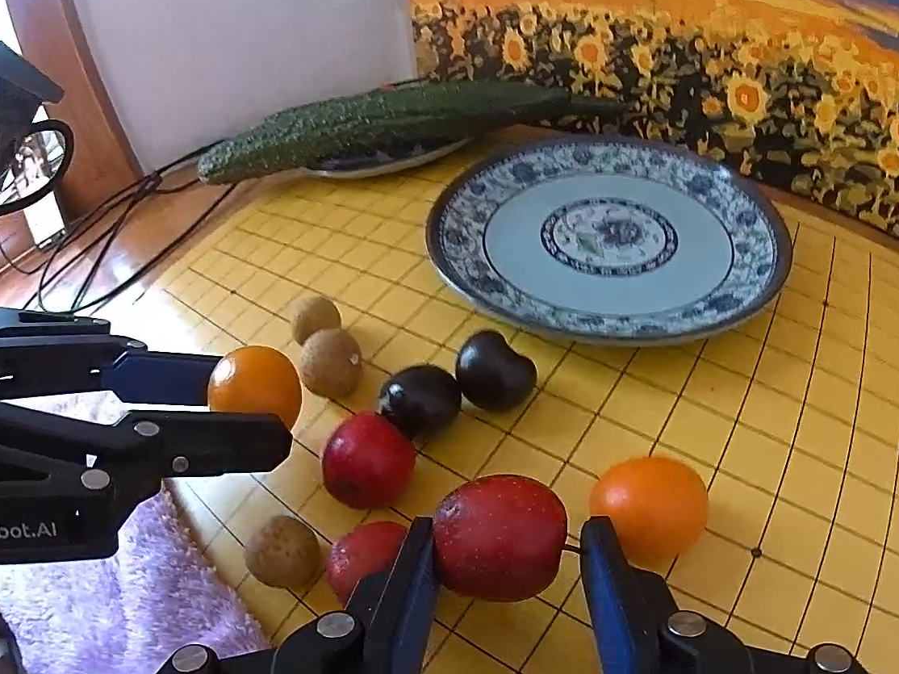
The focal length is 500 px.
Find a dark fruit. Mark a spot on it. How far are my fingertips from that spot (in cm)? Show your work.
Where the fingertips would meet: at (520, 539), depth ≈ 12.9 cm
Dark fruit: at (493, 373), depth ≈ 16.6 cm
Forward = object depth - fingertip depth = 16.6 - 12.9 = 3.7 cm
Right of the fingertips ≈ -0.9 cm
Down from the fingertips ≈ -4.6 cm
Total distance = sqrt(forward^2 + right^2 + down^2) = sqrt(3.7^2 + (-0.9)^2 + (-4.6)^2) = 6.0 cm
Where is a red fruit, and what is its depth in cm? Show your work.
Location: (497, 529)
Edge pixels: (434, 537), (565, 537)
Size in the image = 565 - 434 = 131 px
True size ≈ 2.9 cm
Distance from the camera = focal length * true size / size in the image = 500 * 2.9 / 131 = 11.1 cm
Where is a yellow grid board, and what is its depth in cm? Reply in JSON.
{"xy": [811, 416], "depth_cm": 16.8}
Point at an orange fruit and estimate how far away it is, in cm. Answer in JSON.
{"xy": [654, 500], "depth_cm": 12.6}
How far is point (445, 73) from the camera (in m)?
0.348
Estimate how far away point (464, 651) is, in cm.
13.2
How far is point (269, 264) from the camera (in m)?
0.259
